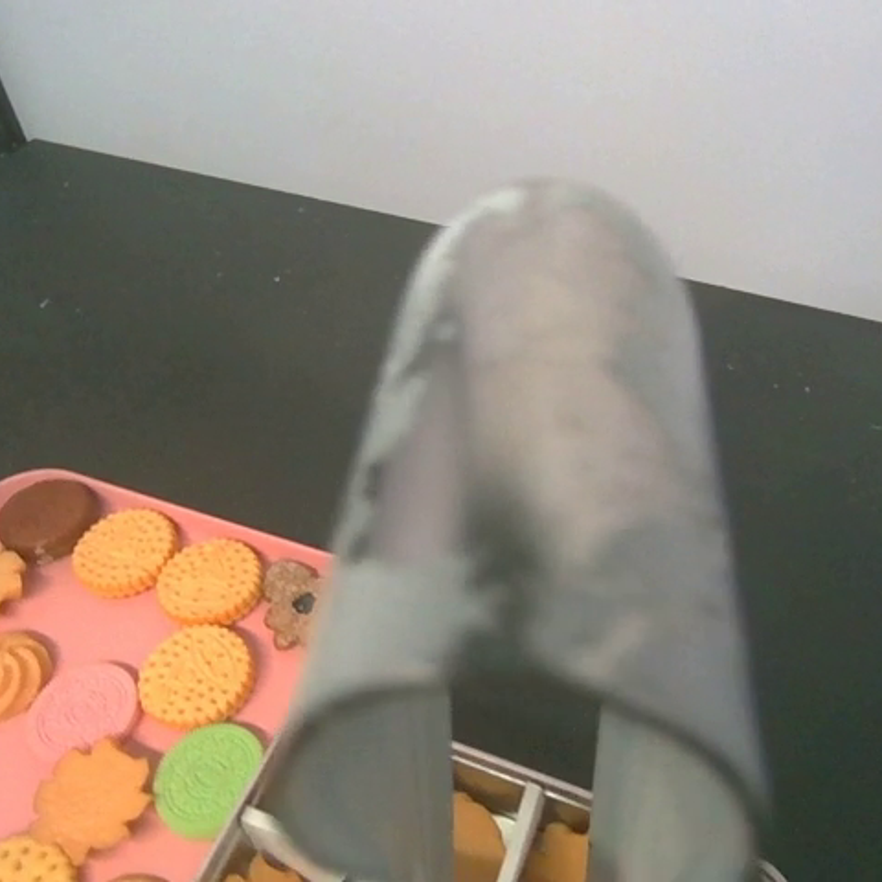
### Measuring sideways from the orange cookie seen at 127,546, which edge of the frame, left or right, could a ruler reach only in the longest distance?
right

### Which way should the pink tray seen at 94,629 slide to reach the nearer side edge of the photo, right or left?
left

